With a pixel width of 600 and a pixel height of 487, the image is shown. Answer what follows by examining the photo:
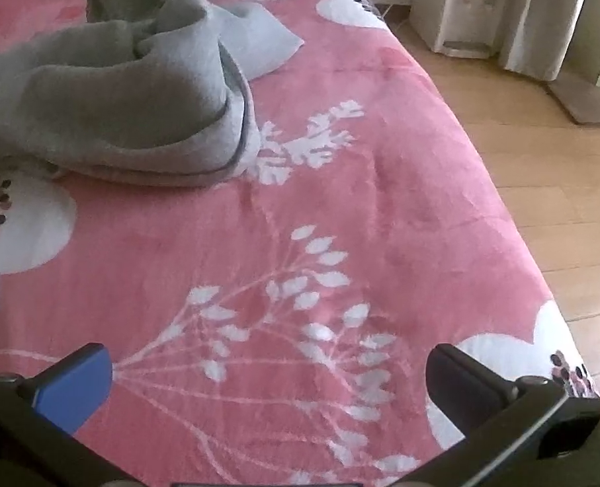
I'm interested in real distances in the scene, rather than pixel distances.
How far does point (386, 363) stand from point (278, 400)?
74mm

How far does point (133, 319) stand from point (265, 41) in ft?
0.967

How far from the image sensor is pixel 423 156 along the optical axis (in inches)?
16.96

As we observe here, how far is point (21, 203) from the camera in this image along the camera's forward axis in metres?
0.375

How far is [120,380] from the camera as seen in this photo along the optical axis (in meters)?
0.289

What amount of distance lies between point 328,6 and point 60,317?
51.8cm

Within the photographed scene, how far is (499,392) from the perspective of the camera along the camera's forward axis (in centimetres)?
9.9

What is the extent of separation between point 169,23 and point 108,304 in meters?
0.210

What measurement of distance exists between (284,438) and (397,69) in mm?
414

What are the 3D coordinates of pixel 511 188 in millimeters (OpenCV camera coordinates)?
(532, -136, 1163)

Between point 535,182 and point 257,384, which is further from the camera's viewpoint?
point 535,182

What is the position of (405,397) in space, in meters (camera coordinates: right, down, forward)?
(0.067, 0.096, 0.296)

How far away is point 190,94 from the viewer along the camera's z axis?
0.330 meters

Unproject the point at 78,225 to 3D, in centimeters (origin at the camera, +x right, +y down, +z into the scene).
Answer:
(-17.4, -1.4, 36.3)

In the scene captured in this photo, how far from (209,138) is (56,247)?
145mm

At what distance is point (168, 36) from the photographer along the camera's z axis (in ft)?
1.040

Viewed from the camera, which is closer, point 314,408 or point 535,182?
point 314,408

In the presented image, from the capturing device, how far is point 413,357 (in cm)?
31.4

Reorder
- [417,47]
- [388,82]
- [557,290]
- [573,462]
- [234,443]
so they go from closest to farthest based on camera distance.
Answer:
1. [573,462]
2. [234,443]
3. [388,82]
4. [557,290]
5. [417,47]

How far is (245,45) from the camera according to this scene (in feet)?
1.420

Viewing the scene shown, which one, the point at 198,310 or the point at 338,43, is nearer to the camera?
the point at 198,310

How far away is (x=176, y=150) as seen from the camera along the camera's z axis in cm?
34.9

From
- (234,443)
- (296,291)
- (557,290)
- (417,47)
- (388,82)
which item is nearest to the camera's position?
(234,443)
